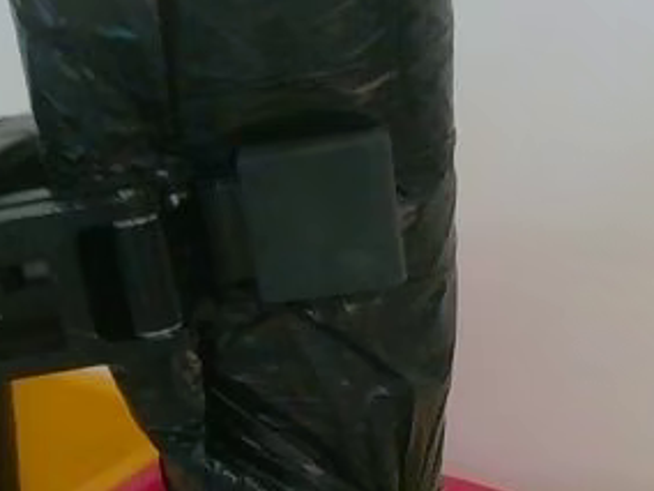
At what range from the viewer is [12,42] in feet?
1.710

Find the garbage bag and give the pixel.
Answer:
(314, 38)

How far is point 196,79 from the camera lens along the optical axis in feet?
0.339

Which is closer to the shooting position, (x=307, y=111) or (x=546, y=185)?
(x=307, y=111)

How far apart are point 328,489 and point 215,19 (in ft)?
0.199

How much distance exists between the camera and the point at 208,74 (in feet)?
0.338

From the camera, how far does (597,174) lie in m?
0.397

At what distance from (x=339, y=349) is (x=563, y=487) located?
0.355 m

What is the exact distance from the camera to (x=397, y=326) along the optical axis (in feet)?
0.370

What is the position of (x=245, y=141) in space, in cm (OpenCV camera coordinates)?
(-0.9, -1.2, 10.5)

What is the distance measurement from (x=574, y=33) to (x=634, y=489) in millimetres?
205

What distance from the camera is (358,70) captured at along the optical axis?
10.5 centimetres

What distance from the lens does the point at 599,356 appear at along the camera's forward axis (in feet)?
1.350

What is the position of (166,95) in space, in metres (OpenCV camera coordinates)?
(-0.018, -0.017, 0.104)

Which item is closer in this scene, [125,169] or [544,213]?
[125,169]

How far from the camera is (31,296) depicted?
0.342 ft

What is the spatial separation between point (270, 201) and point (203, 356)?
2.3 centimetres
